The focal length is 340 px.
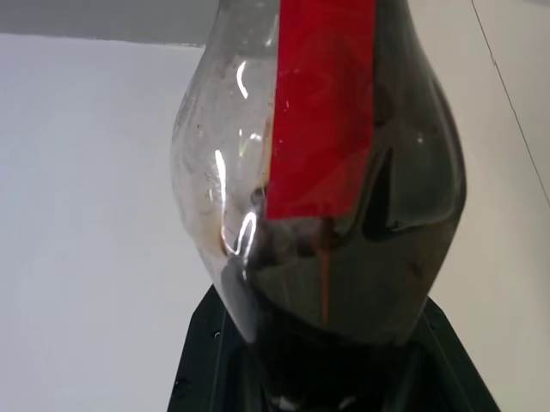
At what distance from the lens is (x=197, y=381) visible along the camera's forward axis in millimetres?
58

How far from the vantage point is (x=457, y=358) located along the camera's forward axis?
0.216 feet

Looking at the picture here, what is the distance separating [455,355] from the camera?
6.6 centimetres

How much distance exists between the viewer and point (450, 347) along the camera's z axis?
6.8cm

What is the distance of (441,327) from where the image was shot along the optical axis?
0.07 metres

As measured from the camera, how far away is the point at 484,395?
63mm

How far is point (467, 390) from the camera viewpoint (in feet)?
0.20

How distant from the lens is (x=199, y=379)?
5.8 centimetres
